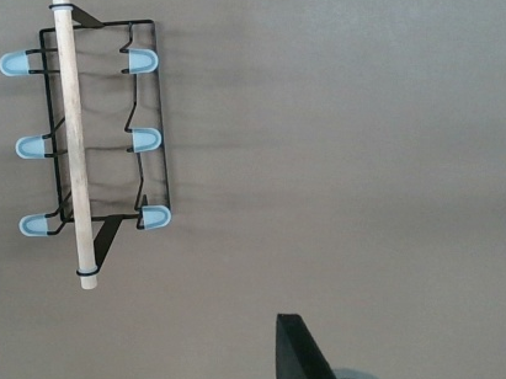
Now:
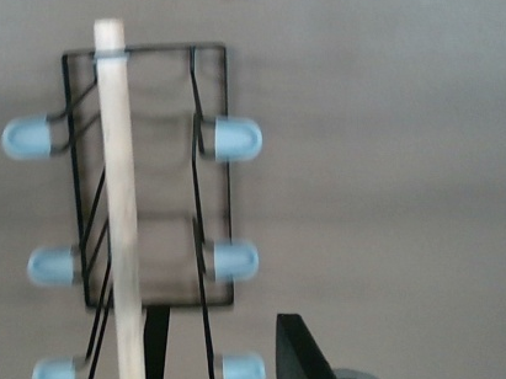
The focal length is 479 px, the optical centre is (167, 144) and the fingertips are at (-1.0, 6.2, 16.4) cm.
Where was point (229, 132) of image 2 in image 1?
[138, 57]
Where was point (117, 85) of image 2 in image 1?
[66, 25]
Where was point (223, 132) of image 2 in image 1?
[134, 57]
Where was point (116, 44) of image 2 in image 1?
[64, 0]
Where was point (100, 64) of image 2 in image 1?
[55, 12]
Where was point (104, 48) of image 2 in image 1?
[56, 2]
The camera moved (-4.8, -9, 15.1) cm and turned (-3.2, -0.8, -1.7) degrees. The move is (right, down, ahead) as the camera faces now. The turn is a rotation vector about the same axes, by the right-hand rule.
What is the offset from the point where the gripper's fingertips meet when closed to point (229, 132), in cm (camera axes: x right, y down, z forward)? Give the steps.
Match in image 1: (138, 57)
Lens distortion: small
With the camera's turn undone = (138, 57) rotated by (3.2, 0.8, 1.7) degrees = (147, 28)
Shift in y = 28 - 132 = -104 px
Pixels from centre = 28 - 144 = -116 px
Depth = (focal length * move down - pixels from centre * move ahead) / shift = (479 * (-9) - (-116) * 15.1) / (-104) = (-4311 - (-1751.6)) / (-104) = -2559.4 / (-104) = 24.6 cm
Right of the camera = (x - centre x) * depth / focal length = (229 - 167) * 24.6 / 479 = 3.2 cm
Down from the camera = (y - centre y) * depth / focal length = (132 - 144) * 24.6 / 479 = -0.6 cm
From the fingertips = (right, down, depth) - fingertips = (3.2, -0.6, 24.6) - (-1.0, 6.2, 16.4) = (4.2, -6.8, 8.2) cm
Is that point where the fingertips would close? no
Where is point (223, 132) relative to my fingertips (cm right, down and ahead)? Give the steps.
Match in image 1: (134, 57)
Lens distortion: small
With the camera's turn undone = (134, 57) rotated by (3.2, 0.8, 1.7) degrees = (143, 28)
Shift in y = 28 - 132 = -104 px
Pixels from centre = 28 - 144 = -116 px
Depth = (focal length * move down - pixels from centre * move ahead) / shift = (479 * (-9) - (-116) * 15.1) / (-104) = (-4311 - (-1751.6)) / (-104) = -2559.4 / (-104) = 24.6 cm
Right of the camera = (x - centre x) * depth / focal length = (223 - 167) * 24.6 / 479 = 2.9 cm
Down from the camera = (y - centre y) * depth / focal length = (132 - 144) * 24.6 / 479 = -0.6 cm
From the fingertips = (right, down, depth) - fingertips = (2.9, -0.6, 24.6) - (-1.0, 6.2, 16.4) = (3.9, -6.8, 8.2) cm
Is that point where the fingertips would close? no
